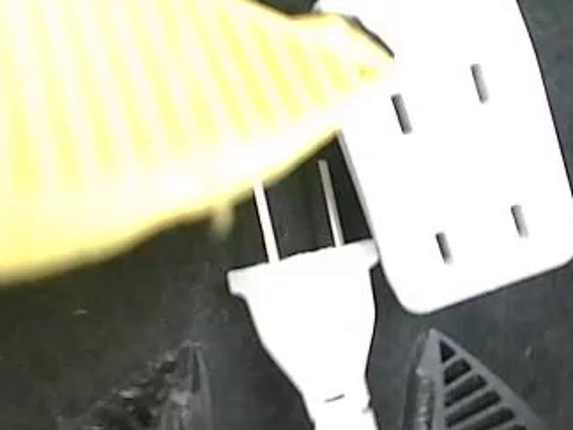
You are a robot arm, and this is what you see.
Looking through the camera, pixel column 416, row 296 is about 12.6 cm away.
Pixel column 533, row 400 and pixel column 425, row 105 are 7.0 cm apart.
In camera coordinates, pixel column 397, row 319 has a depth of 14.8 cm.
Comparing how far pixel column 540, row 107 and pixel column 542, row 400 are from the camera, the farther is pixel column 542, row 400.
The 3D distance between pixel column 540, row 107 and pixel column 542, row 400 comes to 6.5 cm.
